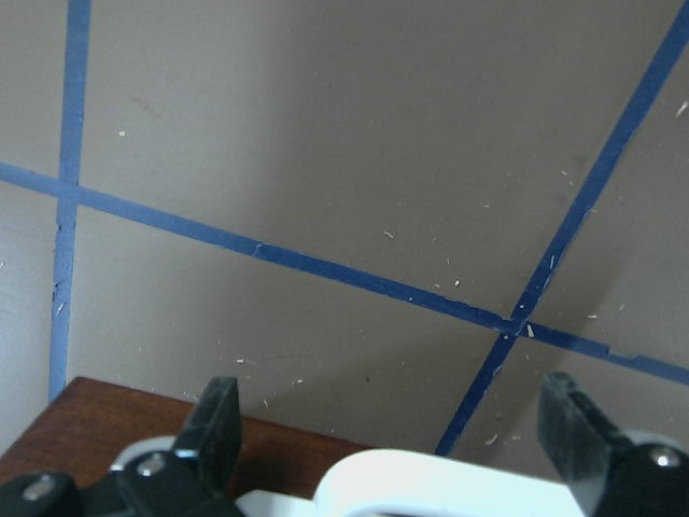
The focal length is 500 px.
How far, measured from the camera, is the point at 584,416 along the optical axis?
0.115 metres

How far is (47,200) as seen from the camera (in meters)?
0.254

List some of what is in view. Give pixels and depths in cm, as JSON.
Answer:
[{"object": "handle", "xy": [432, 484], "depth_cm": 16.6}]

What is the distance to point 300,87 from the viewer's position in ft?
0.728

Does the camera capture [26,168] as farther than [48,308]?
No

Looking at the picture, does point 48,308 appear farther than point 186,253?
Yes

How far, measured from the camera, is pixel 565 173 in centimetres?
23.1

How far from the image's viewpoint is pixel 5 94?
0.760 feet

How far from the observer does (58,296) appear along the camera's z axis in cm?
27.9

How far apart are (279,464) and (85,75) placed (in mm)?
189

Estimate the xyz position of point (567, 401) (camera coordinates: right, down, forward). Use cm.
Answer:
(5.3, 3.5, 12.3)

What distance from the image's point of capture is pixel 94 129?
0.236 metres

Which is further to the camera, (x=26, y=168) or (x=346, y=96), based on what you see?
(x=26, y=168)

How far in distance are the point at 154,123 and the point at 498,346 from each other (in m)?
0.208

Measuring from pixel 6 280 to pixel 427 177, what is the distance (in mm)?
235

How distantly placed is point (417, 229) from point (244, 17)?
0.400ft

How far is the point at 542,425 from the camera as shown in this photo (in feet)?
0.457

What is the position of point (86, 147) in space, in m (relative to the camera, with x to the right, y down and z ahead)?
(-0.128, -0.053, 0.240)
